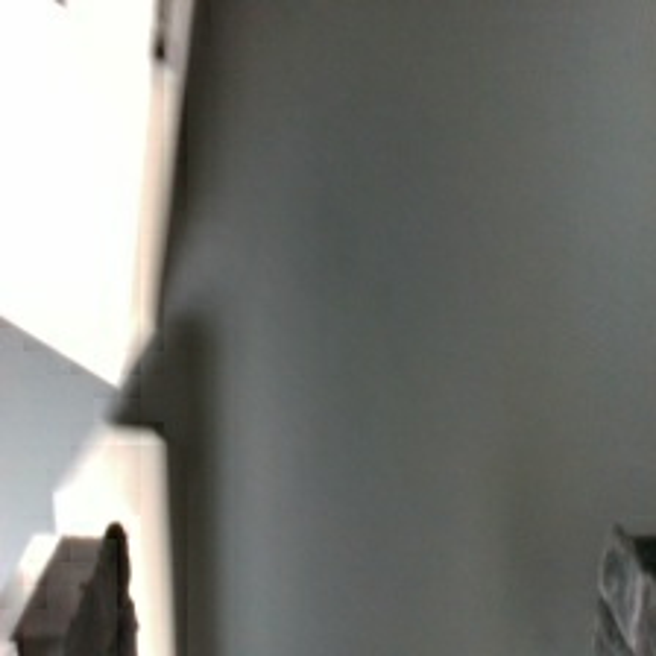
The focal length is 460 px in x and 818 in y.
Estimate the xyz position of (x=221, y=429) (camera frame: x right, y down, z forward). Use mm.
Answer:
(-41, 22, 169)

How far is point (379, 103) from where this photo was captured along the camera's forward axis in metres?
0.151

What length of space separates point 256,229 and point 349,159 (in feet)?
0.113

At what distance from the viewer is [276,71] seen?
0.150 m

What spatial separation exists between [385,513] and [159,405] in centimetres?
8.6

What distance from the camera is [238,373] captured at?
0.166 m

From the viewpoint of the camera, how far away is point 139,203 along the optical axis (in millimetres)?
127

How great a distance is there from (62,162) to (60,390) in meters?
0.062

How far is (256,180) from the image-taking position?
155 millimetres

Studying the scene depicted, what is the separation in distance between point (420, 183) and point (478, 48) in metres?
0.030

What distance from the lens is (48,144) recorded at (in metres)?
0.124

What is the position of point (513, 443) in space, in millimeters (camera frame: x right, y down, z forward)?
(66, 25, 169)

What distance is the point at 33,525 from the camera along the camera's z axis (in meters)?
0.175

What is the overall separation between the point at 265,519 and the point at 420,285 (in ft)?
0.248

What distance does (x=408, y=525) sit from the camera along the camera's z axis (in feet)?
0.572

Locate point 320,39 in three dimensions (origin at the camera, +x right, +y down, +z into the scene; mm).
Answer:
(-4, -51, 148)

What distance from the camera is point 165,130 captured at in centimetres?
15.2

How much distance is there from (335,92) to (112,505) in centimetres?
11.6
